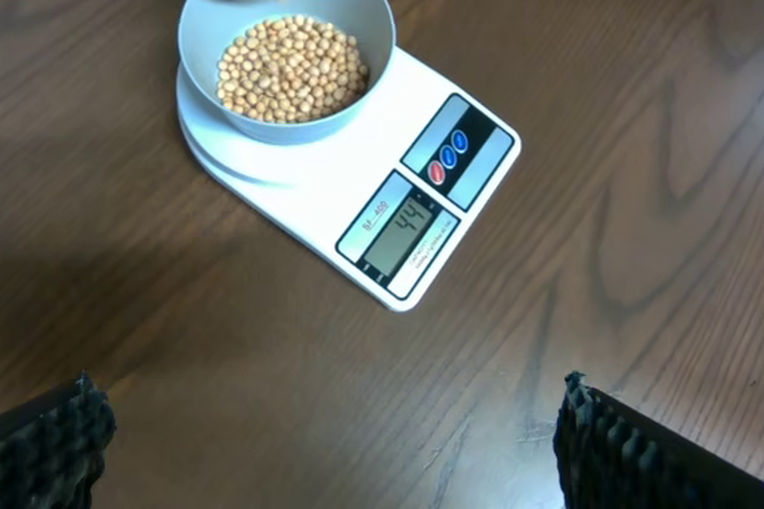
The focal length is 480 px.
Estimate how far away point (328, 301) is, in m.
0.31
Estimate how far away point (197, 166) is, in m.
0.33
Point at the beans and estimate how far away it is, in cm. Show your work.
Pixel: (291, 67)
Opposite edges: (219, 69), (368, 69)
Apparent size = 368 - 219 = 149 px
Physical size ≈ 9.3 cm
Distance from the camera = focal length * physical size / apparent size = 480 * 9.3 / 149 = 30.0 cm
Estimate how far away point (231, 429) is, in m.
0.28
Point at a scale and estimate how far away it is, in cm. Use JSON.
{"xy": [303, 199], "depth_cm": 30.3}
